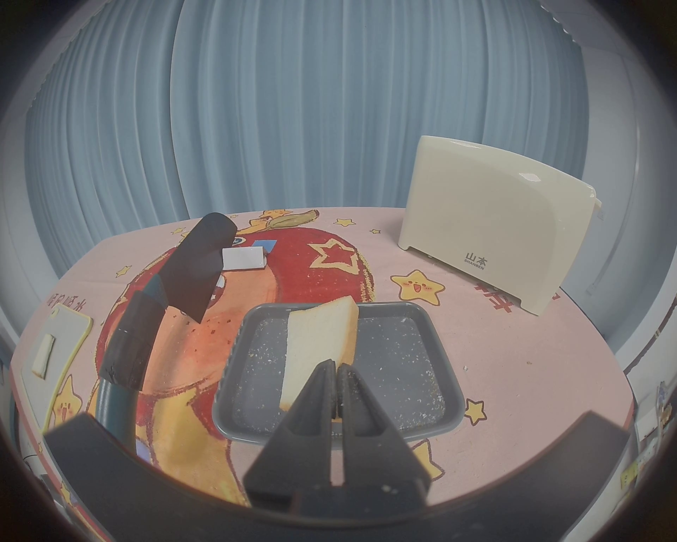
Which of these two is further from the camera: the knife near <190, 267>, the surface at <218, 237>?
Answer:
That's the surface at <218, 237>.
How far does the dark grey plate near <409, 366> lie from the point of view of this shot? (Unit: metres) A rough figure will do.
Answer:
Maybe 0.12 metres.
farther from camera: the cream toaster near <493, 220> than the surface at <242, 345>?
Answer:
Yes.
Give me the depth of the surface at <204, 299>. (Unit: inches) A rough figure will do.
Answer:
Somewhere near 6 inches.
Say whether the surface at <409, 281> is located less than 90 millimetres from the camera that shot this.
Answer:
No.
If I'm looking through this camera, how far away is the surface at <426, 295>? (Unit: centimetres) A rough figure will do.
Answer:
About 19 centimetres from the camera.
